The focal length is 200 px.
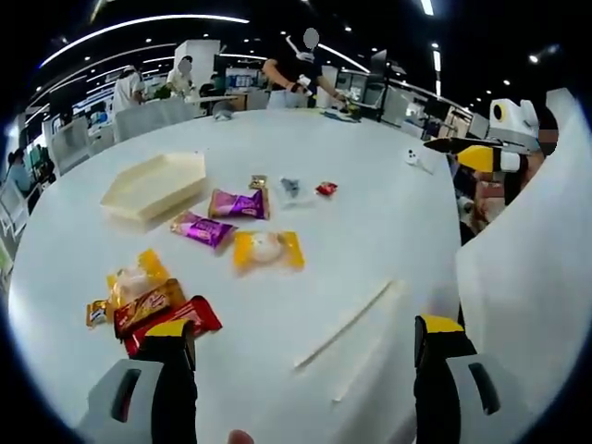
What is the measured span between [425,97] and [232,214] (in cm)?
601.8

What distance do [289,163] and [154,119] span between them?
979 millimetres

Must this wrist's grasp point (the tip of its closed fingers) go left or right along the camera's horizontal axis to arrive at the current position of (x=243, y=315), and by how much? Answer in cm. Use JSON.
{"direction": "left", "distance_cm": 4.7}

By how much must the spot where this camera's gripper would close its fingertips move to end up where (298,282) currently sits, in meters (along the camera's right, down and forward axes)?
(0.000, 0.002, 0.063)

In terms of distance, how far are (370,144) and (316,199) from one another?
0.523 meters

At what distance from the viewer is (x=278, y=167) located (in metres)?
0.382

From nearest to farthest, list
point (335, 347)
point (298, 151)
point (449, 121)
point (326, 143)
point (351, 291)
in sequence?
point (335, 347), point (351, 291), point (298, 151), point (326, 143), point (449, 121)

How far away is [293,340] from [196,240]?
153mm

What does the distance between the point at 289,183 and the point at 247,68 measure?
5863mm

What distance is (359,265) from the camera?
0.213m

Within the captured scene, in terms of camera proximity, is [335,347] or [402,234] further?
[402,234]

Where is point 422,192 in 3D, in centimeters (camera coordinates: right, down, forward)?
(29.9, -8.9, 40.9)

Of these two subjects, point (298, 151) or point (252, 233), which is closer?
point (252, 233)

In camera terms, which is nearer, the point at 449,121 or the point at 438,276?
the point at 438,276

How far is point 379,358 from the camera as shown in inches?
5.20

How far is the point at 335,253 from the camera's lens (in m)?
0.222

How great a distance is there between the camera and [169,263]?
0.177m

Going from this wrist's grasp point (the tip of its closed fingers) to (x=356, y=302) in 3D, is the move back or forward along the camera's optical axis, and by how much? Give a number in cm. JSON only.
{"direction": "forward", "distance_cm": 5.2}

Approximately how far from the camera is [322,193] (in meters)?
0.321

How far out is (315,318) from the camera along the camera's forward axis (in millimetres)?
159

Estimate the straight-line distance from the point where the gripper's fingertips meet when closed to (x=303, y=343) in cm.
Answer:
4.6

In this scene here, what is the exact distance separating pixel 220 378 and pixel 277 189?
0.275 meters

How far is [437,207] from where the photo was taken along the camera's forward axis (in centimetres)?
36.5

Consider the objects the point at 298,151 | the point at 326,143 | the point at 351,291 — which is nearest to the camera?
the point at 351,291

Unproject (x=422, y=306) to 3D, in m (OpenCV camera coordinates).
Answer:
(0.135, 0.086, 0.175)

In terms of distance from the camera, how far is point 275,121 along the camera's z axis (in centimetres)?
77.9

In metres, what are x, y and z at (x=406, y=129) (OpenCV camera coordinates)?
(2.639, -2.491, 3.893)
